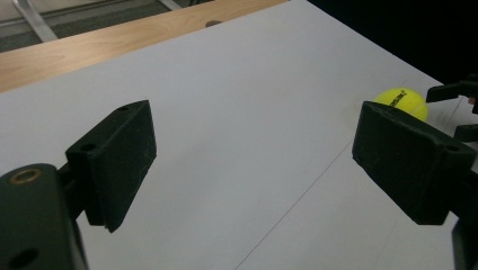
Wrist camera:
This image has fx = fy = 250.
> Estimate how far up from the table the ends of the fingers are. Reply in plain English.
The drop is 151 mm.
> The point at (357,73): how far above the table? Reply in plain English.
Its height is 0 mm.
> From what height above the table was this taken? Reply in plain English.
The camera is at 232 mm.
